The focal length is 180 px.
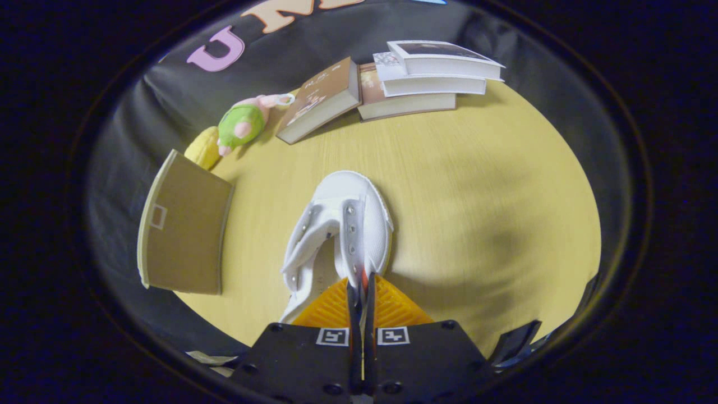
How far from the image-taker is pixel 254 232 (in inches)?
11.02

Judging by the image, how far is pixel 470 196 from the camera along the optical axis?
0.187 meters

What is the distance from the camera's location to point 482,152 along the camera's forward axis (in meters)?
0.195

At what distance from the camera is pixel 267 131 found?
0.371 m

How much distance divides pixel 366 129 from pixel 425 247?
0.214 metres

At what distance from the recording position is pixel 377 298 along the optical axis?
108 mm

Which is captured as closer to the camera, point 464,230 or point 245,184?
point 464,230

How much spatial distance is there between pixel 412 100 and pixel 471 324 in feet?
1.123

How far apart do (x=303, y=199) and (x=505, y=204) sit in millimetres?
272

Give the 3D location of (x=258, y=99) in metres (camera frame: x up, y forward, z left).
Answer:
(0.322, 0.329, 0.265)

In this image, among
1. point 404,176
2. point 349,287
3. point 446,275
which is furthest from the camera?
point 404,176

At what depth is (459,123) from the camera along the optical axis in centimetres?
21.5

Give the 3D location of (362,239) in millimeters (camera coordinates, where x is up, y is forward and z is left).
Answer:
(-31, 161, 0)

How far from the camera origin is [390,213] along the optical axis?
213mm

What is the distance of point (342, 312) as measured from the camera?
0.093m

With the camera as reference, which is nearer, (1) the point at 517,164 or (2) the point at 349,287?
(2) the point at 349,287

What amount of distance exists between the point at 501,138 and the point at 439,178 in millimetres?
129

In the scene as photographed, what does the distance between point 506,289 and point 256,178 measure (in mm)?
451

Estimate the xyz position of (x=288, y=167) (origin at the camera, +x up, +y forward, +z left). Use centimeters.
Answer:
(8.4, 29.8, 13.1)

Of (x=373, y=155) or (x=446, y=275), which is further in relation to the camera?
(x=373, y=155)

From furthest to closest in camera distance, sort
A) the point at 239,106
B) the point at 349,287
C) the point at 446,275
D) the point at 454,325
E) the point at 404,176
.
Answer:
the point at 239,106, the point at 404,176, the point at 446,275, the point at 349,287, the point at 454,325

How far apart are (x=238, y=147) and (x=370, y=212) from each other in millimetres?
467

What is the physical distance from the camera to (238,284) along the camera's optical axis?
0.254 m
